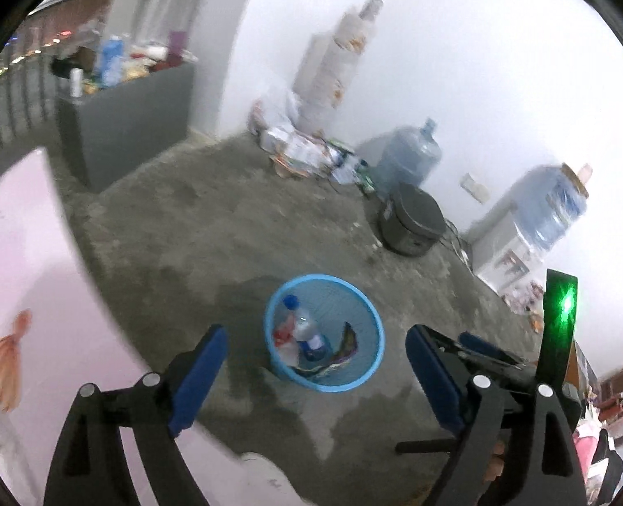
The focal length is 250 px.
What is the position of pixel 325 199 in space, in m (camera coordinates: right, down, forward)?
(0.060, -0.226, 1.065)

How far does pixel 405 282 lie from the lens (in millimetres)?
932

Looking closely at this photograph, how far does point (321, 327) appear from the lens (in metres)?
0.640

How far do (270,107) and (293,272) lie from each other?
88.7 centimetres

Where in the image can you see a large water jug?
[409,159]

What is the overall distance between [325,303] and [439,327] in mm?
557

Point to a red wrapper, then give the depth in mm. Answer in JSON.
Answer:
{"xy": [280, 336], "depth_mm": 528}

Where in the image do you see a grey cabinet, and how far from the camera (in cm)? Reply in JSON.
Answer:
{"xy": [128, 109], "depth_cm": 61.1}

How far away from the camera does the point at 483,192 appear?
1110 mm

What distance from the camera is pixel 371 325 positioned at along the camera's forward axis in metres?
0.530

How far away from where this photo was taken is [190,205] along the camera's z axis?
80.9 cm

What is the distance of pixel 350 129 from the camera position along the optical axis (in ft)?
4.197

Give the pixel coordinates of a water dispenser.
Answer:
(531,225)

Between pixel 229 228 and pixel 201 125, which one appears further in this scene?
pixel 201 125

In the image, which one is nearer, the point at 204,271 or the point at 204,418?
the point at 204,418

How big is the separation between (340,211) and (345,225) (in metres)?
0.079

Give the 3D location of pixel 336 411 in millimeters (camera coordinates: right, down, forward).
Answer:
(66, 414, 570)

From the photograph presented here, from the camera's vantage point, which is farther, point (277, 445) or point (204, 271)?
point (204, 271)

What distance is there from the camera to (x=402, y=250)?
3.210 feet

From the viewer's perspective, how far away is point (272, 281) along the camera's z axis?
2.440 ft

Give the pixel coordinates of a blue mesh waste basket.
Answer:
(366,311)

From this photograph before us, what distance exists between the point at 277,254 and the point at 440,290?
0.700 m

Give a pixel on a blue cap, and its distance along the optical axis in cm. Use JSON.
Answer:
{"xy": [290, 302], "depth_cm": 52.1}
